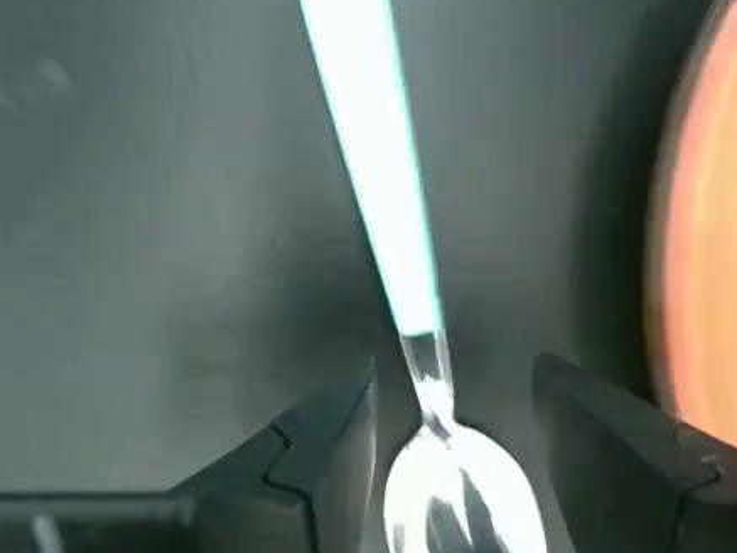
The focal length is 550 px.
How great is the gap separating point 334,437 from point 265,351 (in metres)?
0.063

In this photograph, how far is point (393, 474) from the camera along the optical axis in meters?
0.132

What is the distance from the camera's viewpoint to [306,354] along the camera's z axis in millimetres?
130

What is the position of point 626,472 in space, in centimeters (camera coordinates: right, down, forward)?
(3.3, 2.5, 6.7)

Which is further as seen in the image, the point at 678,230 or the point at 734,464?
the point at 678,230

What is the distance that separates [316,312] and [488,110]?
0.206 feet

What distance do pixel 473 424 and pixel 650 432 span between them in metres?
0.067

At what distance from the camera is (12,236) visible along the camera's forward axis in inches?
5.02

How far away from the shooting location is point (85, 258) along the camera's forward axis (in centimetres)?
12.8

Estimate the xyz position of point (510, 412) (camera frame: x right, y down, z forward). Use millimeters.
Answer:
(35, 34, 132)

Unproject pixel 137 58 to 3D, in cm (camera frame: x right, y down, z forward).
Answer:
(-5.1, -4.8, 12.6)

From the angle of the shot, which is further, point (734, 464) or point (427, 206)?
point (427, 206)

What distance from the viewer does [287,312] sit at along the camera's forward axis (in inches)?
5.11

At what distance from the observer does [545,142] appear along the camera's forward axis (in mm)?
128

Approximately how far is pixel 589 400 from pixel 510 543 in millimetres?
67

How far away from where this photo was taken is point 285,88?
12.7cm

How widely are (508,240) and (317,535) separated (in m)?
0.087

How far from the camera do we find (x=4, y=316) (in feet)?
0.421

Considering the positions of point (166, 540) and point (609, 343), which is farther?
point (609, 343)

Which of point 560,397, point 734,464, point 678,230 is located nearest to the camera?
point 734,464

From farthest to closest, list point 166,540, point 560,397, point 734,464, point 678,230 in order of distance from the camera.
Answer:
point 678,230 → point 560,397 → point 734,464 → point 166,540

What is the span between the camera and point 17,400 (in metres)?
0.130

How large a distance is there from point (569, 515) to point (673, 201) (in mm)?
74
